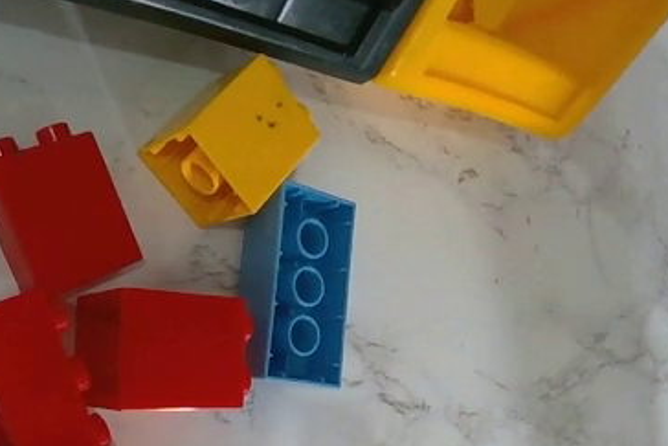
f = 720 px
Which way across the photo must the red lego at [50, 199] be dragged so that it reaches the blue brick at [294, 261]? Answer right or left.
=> right
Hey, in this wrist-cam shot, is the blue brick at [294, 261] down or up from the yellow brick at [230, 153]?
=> down
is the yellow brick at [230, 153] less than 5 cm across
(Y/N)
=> Y
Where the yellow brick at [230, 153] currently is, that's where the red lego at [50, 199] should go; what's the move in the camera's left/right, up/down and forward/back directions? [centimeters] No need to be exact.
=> 5 cm to the right, then 2 cm up, then 2 cm forward
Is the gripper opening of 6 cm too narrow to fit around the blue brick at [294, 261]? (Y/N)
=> N
